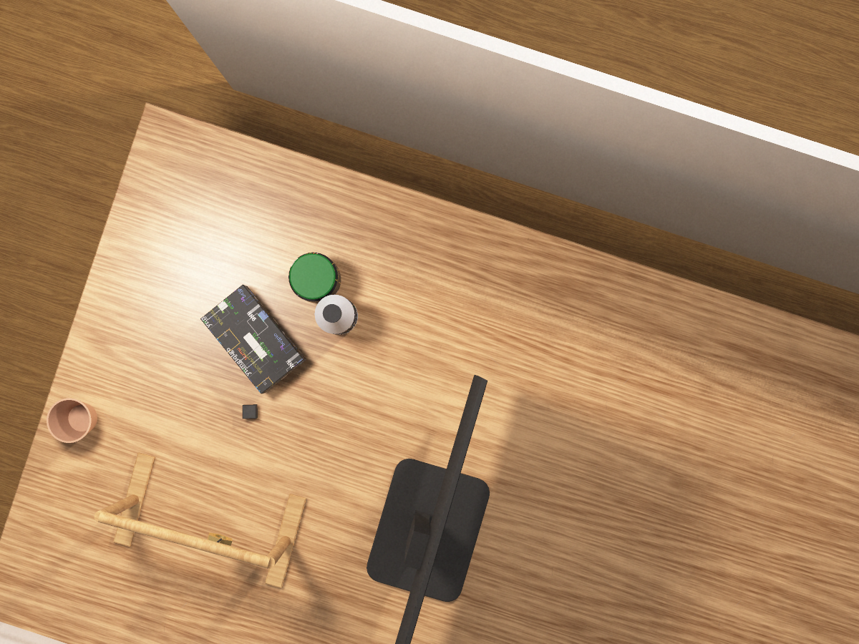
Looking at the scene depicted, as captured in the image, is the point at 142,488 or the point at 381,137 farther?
the point at 381,137

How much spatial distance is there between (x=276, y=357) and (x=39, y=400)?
1.029 metres

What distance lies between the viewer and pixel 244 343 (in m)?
2.293

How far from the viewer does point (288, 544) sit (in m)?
2.290

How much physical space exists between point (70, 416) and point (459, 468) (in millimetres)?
815

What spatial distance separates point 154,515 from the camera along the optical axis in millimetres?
2346

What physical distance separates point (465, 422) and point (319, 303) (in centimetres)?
37.0

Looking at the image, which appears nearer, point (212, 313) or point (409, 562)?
point (409, 562)

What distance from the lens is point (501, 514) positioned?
2.346 m

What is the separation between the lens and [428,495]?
233.6 centimetres

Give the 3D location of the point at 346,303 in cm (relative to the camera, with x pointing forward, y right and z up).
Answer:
(222.1, -13.7, 3.1)

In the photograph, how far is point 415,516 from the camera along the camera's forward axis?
2239mm

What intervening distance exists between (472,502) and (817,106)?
1.384m

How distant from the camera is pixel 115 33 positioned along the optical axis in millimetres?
3112

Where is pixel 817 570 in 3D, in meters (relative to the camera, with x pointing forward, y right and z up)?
(2.343, 0.671, -0.431)

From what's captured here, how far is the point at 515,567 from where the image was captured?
7.688ft

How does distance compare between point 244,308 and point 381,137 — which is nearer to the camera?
point 244,308
